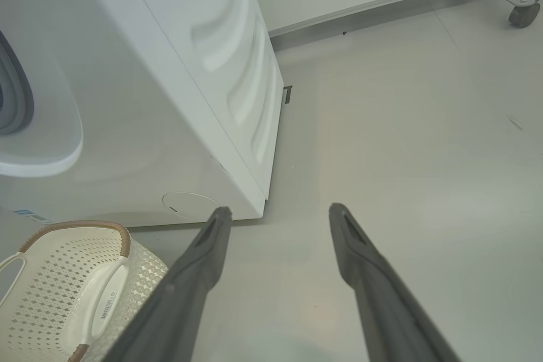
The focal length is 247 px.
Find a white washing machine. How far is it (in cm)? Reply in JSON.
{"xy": [160, 101], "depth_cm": 25.0}
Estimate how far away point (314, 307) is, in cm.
36.1
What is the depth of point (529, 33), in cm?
56.4
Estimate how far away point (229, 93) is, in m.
0.379
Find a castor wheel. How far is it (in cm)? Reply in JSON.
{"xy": [523, 13], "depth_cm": 56.3}
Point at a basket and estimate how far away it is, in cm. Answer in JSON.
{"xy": [50, 281], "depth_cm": 47.2}
